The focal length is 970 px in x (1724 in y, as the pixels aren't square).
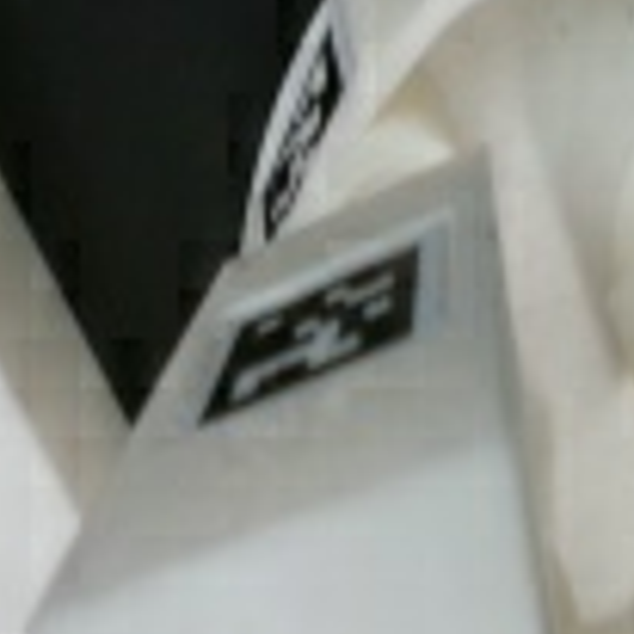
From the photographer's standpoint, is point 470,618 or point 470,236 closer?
point 470,618

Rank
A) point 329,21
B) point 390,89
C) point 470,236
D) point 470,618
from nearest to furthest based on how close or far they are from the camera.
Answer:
point 470,618, point 470,236, point 390,89, point 329,21

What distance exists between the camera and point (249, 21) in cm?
16.3

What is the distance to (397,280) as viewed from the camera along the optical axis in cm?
9.2

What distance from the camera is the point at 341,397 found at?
0.077m

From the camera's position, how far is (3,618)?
148mm

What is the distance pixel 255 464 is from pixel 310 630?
10 mm

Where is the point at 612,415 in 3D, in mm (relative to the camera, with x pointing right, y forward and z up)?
(53, 176, -10)

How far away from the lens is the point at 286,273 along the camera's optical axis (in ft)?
0.358

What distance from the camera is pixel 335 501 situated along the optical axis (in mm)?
64

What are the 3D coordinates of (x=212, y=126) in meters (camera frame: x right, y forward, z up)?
(-0.018, 0.167, 0.019)

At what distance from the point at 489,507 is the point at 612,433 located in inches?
4.83

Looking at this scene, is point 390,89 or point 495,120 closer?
point 390,89

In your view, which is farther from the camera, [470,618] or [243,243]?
[243,243]

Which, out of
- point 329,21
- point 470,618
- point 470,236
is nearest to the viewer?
point 470,618

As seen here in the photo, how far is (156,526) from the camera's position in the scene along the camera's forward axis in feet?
0.234

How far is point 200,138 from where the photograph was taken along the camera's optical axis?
167 mm

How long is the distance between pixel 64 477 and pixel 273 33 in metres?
0.054

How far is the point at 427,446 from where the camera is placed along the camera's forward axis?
6.4 centimetres

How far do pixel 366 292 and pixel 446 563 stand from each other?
0.031m

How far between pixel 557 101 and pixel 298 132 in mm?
44

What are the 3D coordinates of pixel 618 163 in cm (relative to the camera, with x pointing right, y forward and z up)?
(5.0, 16.4, 1.4)

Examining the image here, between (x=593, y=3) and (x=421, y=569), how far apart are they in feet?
0.350
